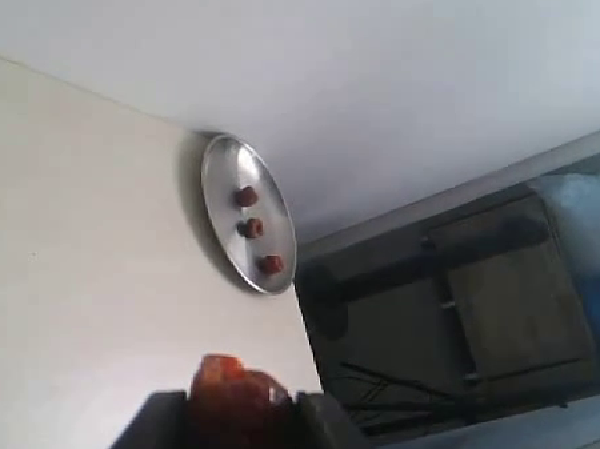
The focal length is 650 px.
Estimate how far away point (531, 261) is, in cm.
345.9
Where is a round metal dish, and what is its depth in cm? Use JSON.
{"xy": [234, 167], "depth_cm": 82.4}
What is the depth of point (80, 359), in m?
0.508
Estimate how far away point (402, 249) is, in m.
2.906
